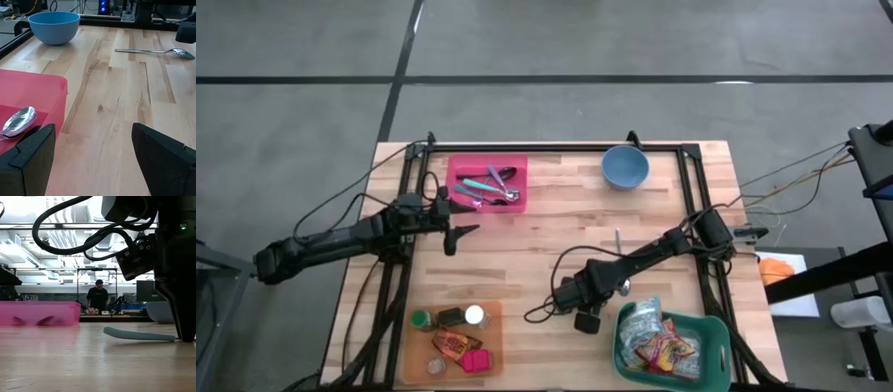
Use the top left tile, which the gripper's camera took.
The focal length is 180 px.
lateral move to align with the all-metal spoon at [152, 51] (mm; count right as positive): +195
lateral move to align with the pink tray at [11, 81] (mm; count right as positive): -114
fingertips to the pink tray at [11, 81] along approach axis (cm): 17
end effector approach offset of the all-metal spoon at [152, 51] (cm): 40
